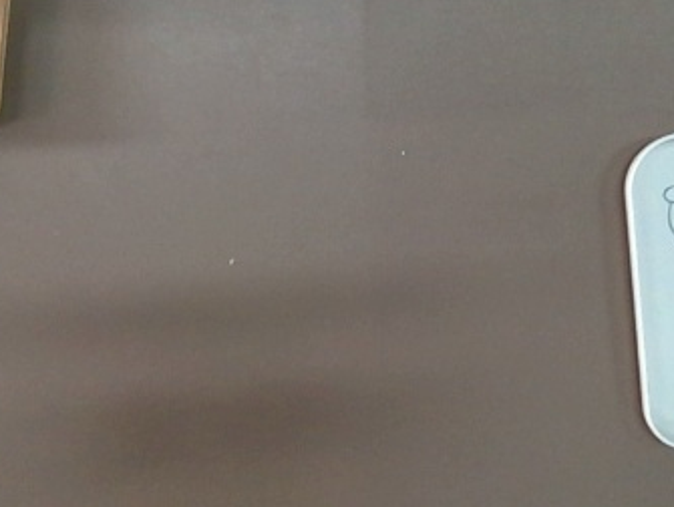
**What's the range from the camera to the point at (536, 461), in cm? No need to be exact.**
Estimated at 56 cm.

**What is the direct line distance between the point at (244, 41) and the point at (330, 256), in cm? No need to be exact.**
Straight line: 15 cm.

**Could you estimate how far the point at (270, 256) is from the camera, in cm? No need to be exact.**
About 51 cm.

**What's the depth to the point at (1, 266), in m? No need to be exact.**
0.49 m.

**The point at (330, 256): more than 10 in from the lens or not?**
Yes

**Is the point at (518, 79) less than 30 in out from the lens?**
Yes

